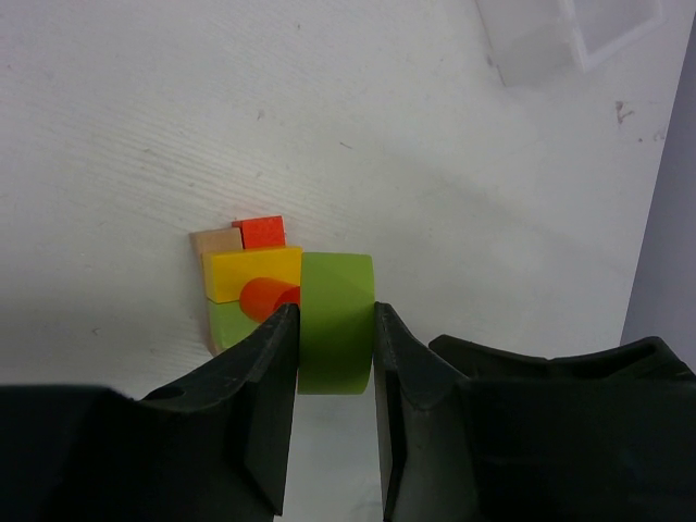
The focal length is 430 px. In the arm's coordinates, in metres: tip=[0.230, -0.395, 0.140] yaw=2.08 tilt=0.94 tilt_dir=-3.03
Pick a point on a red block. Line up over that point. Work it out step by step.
Red block: at (262, 233)
Where the gripper would land: (331, 334)
Error right in the image ~ 0.010 m, ignoring height (the point only appears left of the landing spot because of the viewpoint)
Error up in the image ~ 0.042 m
Image right, in the arm's axes = (cos(yaw), sin(yaw)) = (cos(2.08), sin(2.08)) = (-0.487, 0.873)
Image up, in the arm's axes = (-sin(yaw), cos(yaw)) = (-0.873, -0.487)
Move = error right * image right + error up * image up = 0.010 * (-0.487, 0.873) + 0.042 * (-0.873, -0.487) = (-0.042, -0.012) m
Target = tip + move = (0.230, -0.395) + (-0.042, -0.012) = (0.188, -0.407) m
Length of the move = sqrt((-0.042)**2 + (-0.012)**2) = 0.044 m
Already lined up (within 0.02 m)? 0.044 >= 0.02, so no
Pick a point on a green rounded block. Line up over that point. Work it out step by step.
Green rounded block: at (337, 287)
Where the gripper would land: (331, 334)
Error right in the image ~ -0.003 m
Error up in the image ~ 0.017 m
Image right, in the arm's axes = (cos(yaw), sin(yaw)) = (cos(2.08), sin(2.08)) = (-0.487, 0.873)
Image up, in the arm's axes = (-sin(yaw), cos(yaw)) = (-0.873, -0.487)
Move = error right * image right + error up * image up = -0.003 * (-0.487, 0.873) + 0.017 * (-0.873, -0.487) = (-0.013, -0.011) m
Target = tip + move = (0.230, -0.395) + (-0.013, -0.011) = (0.217, -0.406) m
Length of the move = sqrt((-0.013)**2 + (-0.011)**2) = 0.017 m
Already lined up (within 0.02 m)? 0.017 < 0.02, so yes
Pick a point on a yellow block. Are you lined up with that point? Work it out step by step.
Yellow block: at (228, 271)
Where the gripper would land: (331, 334)
Error right in the image ~ -0.015 m
Error up in the image ~ 0.020 m
Image right, in the arm's axes = (cos(yaw), sin(yaw)) = (cos(2.08), sin(2.08)) = (-0.487, 0.873)
Image up, in the arm's axes = (-sin(yaw), cos(yaw)) = (-0.873, -0.487)
Move = error right * image right + error up * image up = -0.015 * (-0.487, 0.873) + 0.020 * (-0.873, -0.487) = (-0.010, -0.023) m
Target = tip + move = (0.230, -0.395) + (-0.010, -0.023) = (0.220, -0.418) m
Length of the move = sqrt((-0.010)**2 + (-0.023)**2) = 0.025 m
Lined up (within 0.02 m)? 0.025 >= 0.02, so no
